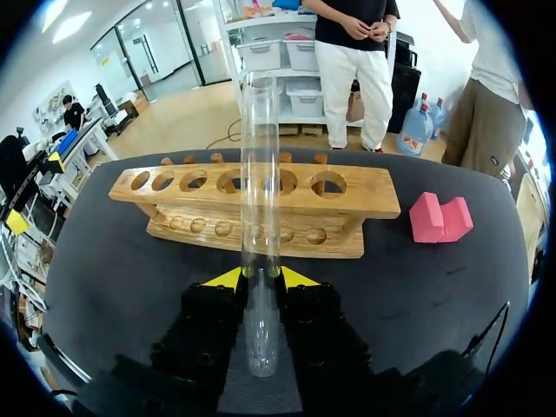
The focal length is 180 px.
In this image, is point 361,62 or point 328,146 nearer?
point 361,62

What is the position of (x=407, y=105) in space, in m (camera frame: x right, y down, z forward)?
(1.238, -0.857, 1.096)

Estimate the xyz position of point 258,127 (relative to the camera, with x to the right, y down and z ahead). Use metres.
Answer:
(-0.005, -0.041, 0.094)

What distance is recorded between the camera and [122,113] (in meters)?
2.28

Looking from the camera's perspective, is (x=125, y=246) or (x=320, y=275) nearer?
(x=320, y=275)

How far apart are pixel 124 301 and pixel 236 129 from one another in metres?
1.73

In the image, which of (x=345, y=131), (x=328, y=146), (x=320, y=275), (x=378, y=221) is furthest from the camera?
(x=328, y=146)

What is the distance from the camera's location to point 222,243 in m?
0.17

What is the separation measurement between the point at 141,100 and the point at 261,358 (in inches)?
160.99

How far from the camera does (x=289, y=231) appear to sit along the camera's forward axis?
16.5cm

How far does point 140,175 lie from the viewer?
5.51 inches

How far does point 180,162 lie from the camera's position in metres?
0.26

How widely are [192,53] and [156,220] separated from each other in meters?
3.42

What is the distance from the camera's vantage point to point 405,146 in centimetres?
118.2

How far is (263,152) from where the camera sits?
93 mm

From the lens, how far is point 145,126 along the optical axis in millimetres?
2219

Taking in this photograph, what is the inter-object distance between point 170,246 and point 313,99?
4.445ft
